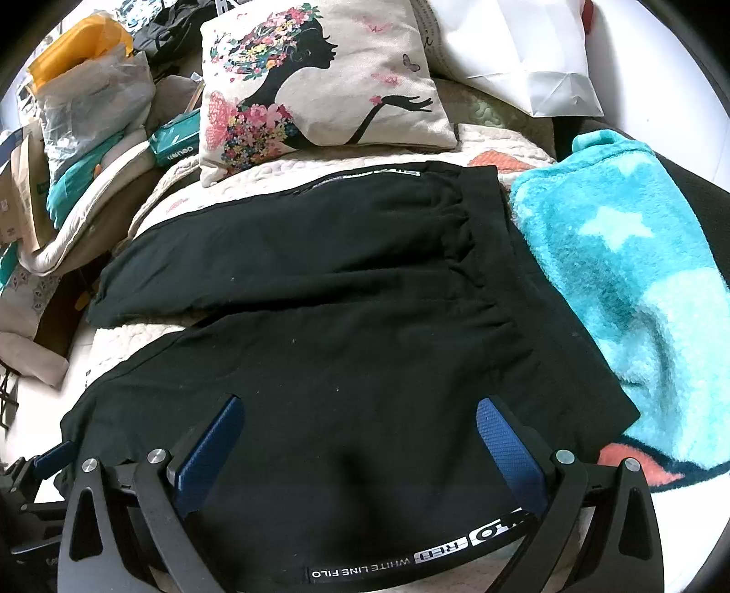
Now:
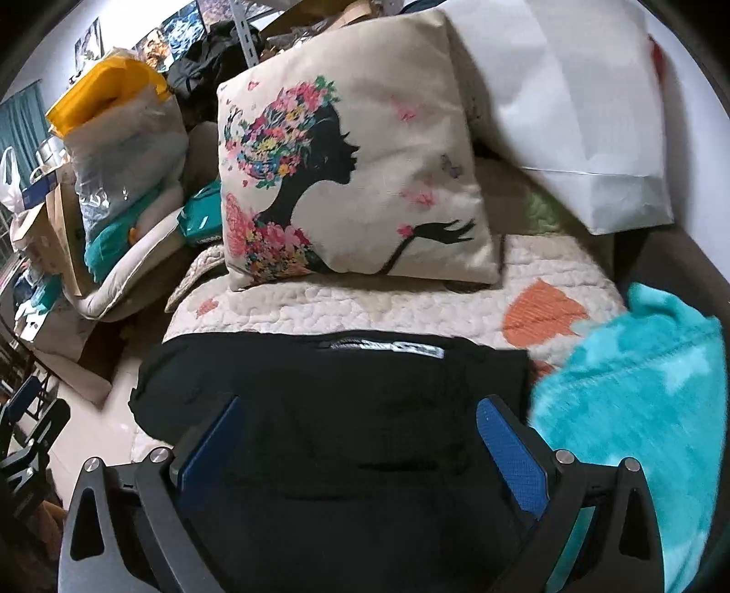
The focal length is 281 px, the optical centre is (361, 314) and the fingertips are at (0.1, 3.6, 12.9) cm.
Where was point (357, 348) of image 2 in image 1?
[339, 180]
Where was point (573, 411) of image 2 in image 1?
[549, 192]
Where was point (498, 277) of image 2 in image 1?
[457, 143]
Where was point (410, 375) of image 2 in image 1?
[391, 195]
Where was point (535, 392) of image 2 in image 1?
[511, 194]
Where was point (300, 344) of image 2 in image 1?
[280, 197]
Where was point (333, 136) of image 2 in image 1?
[316, 38]
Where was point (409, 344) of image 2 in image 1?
[388, 171]
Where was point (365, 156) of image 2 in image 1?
[342, 52]
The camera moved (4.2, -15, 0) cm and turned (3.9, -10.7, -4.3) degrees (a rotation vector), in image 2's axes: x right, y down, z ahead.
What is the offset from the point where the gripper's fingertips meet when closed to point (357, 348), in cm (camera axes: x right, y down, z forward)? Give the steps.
Match in image 1: (339, 180)
Lens distortion: too large to triangulate
Depth: about 26.9 cm
Right of the camera = (x - centre x) * depth / focal length = (357 - 361) * 26.9 / 281 = -0.4 cm
Down from the camera = (y - centre y) * depth / focal length = (348 - 314) * 26.9 / 281 = 3.3 cm
From the fingertips = (right, down, depth) - fingertips = (-0.4, 3.3, 26.9) - (0.1, 3.6, 12.9) = (-0.5, -0.3, 14.0) cm
If I closed now, would that point be between the fingertips? no
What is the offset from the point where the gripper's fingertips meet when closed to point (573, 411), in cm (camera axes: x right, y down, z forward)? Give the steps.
Match in image 1: (549, 192)
Lens distortion: too large to triangulate
Depth: about 15.4 cm
Right of the camera: about 15.6 cm
Down from the camera: about 7.2 cm
From the fingertips = (right, down, depth) - fingertips = (15.6, 7.2, 15.4) - (0.1, 3.6, 12.9) = (15.5, 3.6, 2.5) cm
If I closed now, would that point be between the fingertips? no
